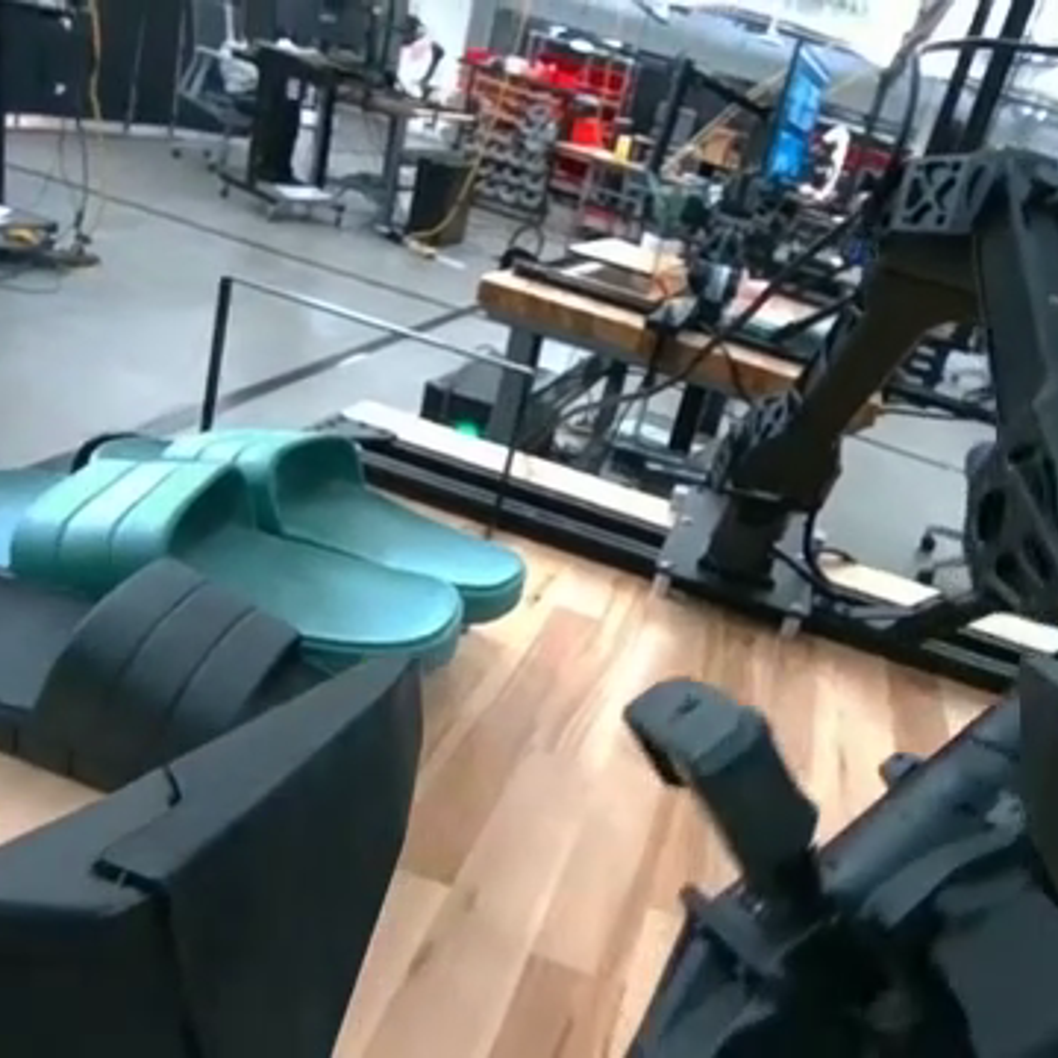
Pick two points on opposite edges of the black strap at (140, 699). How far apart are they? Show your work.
Actual size ≈ 8.5 cm
Opposite edges: (88, 767), (225, 590)
Apparent size = √((225 - 88)² + (767 - 590)²) = 224 px
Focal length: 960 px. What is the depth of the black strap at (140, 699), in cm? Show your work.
Distance from the camera = focal length · actual size / apparent size = 960 · 8.5 / 224 = 36.4 cm
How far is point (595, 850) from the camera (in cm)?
47.4
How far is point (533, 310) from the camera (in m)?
1.781
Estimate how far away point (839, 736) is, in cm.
63.4
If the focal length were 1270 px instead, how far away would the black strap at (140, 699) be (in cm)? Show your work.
Distance from the camera = focal length · actual size / apparent size = 1270 · 8.5 / 224 = 48.2 cm
